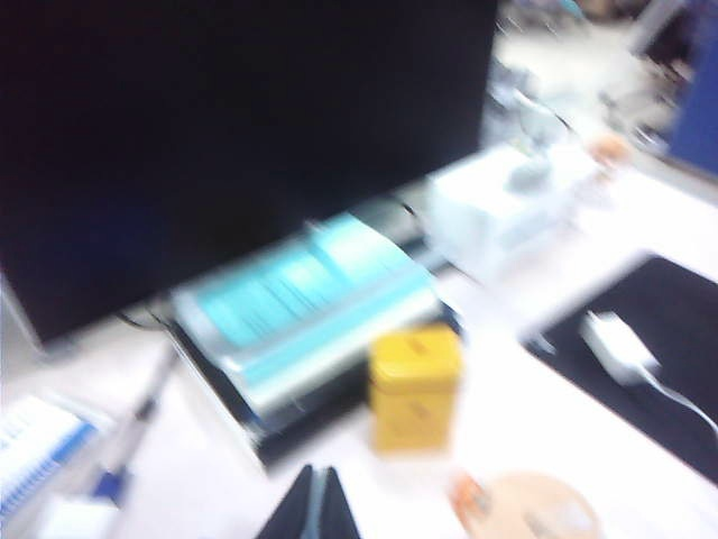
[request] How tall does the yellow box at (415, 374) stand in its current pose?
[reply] 0.134 meters
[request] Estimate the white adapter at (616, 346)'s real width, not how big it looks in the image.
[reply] 0.053 meters
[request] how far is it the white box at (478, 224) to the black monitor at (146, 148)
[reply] 0.450 meters
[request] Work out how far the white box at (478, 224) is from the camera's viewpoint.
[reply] 0.702 meters
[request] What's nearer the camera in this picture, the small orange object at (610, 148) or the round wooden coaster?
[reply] the round wooden coaster
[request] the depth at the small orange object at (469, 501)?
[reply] 0.406 meters
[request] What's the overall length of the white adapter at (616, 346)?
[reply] 0.118 meters
